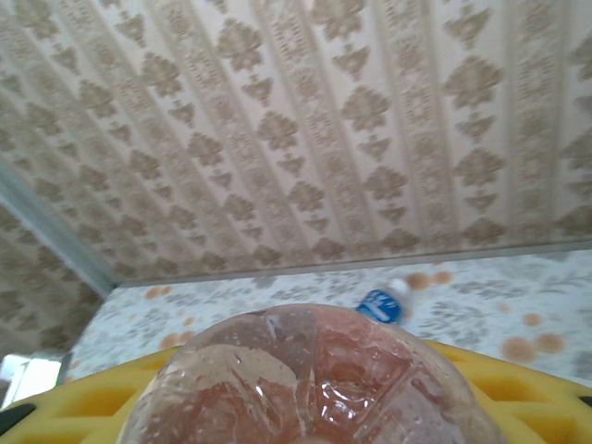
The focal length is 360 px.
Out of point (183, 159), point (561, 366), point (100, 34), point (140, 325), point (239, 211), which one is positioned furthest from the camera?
point (140, 325)

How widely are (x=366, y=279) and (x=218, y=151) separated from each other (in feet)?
1.154

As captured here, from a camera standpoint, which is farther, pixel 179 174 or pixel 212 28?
pixel 179 174

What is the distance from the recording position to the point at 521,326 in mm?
505

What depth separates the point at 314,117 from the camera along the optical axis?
1.783 feet

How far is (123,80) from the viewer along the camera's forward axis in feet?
1.865

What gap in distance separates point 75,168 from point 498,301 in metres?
0.812

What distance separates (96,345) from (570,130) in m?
0.964

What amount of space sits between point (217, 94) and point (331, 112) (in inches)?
6.97

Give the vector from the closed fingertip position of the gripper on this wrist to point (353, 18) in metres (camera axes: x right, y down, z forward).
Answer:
(0.067, -0.287, 0.350)

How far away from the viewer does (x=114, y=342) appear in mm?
785

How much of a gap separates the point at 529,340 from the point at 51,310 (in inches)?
38.43

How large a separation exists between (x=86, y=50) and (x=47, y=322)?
2.086ft

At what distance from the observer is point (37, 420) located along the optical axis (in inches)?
2.27

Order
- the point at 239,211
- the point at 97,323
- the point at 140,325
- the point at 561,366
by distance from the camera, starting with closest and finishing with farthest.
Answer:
the point at 561,366 < the point at 239,211 < the point at 140,325 < the point at 97,323

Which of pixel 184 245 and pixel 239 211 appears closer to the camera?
pixel 239 211

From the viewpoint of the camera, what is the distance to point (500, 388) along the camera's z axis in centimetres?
7.1

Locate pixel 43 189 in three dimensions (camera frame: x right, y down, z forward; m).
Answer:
(-0.565, -0.072, 0.792)

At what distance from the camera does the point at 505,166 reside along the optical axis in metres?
0.531

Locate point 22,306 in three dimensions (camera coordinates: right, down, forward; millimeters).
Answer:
(-614, 189, 794)

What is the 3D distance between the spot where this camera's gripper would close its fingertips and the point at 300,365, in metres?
0.031

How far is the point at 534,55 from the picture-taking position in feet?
1.409

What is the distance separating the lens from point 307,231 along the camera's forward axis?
2.330 ft

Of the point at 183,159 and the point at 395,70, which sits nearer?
the point at 395,70

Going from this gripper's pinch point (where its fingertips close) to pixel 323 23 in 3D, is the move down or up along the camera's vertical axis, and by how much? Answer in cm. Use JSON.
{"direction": "up", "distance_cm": 28.7}

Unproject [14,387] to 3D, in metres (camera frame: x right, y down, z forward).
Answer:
(-0.223, 0.130, 0.280)

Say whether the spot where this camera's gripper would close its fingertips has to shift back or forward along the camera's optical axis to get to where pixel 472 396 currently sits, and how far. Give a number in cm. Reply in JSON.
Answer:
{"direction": "back", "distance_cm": 3.0}
